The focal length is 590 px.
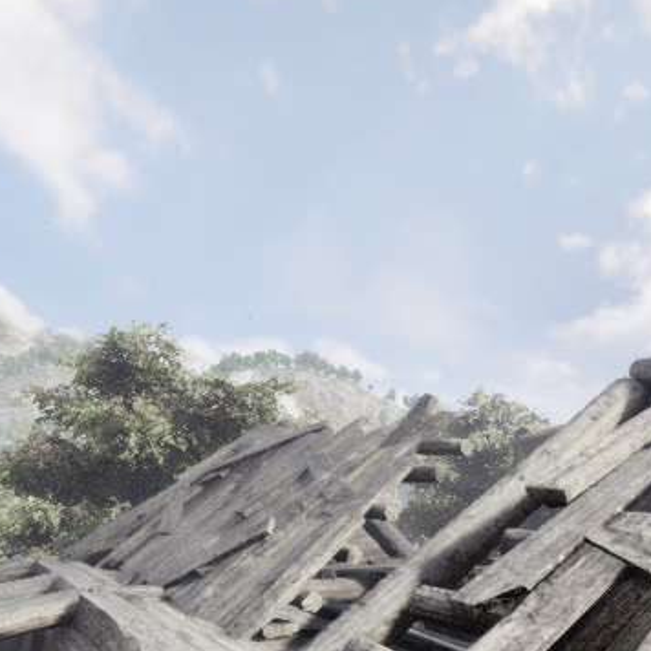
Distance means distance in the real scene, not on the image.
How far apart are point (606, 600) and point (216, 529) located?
23.9 feet

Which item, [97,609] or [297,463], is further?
[297,463]

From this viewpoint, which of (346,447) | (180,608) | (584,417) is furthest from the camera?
(346,447)

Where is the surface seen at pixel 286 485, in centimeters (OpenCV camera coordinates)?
(-62, 265, 915)

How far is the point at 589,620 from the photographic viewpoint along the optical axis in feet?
8.77

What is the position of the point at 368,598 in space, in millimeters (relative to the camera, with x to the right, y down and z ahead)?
(331, 2157, 4247)

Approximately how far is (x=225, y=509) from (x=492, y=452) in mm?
19781

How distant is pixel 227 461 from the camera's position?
11925mm

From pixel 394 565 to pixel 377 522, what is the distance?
8.67ft

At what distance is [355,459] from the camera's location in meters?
8.59

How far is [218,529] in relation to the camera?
29.5 feet

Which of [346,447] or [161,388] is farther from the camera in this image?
[161,388]

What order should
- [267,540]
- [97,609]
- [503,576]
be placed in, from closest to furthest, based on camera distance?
[503,576], [97,609], [267,540]

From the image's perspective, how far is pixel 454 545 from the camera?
15.2 feet

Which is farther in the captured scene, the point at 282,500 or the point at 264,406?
the point at 264,406

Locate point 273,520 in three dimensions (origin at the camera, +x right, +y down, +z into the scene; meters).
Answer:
(-0.71, 2.74, 7.79)

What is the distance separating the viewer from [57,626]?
712cm

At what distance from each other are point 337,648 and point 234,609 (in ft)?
9.10

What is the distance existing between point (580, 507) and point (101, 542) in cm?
1041

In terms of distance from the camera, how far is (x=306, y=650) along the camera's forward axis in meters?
3.93

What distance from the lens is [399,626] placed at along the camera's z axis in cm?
414

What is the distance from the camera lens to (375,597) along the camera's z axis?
425 centimetres

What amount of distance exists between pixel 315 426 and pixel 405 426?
325cm
